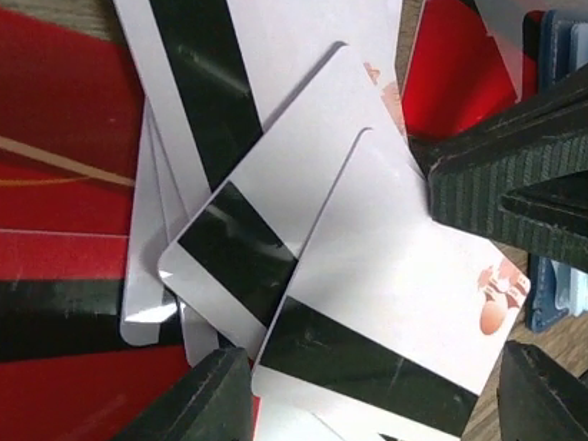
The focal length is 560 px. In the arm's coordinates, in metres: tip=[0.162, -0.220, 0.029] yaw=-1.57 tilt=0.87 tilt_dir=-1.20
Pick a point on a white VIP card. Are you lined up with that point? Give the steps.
White VIP card: at (401, 305)
Spot straight below the gripper: (304, 346)
Gap right in the picture ≈ 0.027 m
Gap up in the picture ≈ 0.001 m
Picture right, in the arm's axes = (cos(yaw), sin(yaw)) = (cos(-1.57), sin(-1.57)) = (0.001, -1.000)
Picture up, in the arm's axes = (-sin(yaw), cos(yaw)) = (1.000, 0.001)
Move = gap right × picture right + gap up × picture up = 0.027 × (0.001, -1.000) + 0.001 × (1.000, 0.001) = (0.001, -0.027) m
Goal = tip + move = (0.162, -0.220) + (0.001, -0.027) = (0.163, -0.247) m
Distance to move = √(0.001² + (-0.027)²) = 0.027 m
Lined up (within 0.02 m)? 0.027 ≥ 0.02, so no
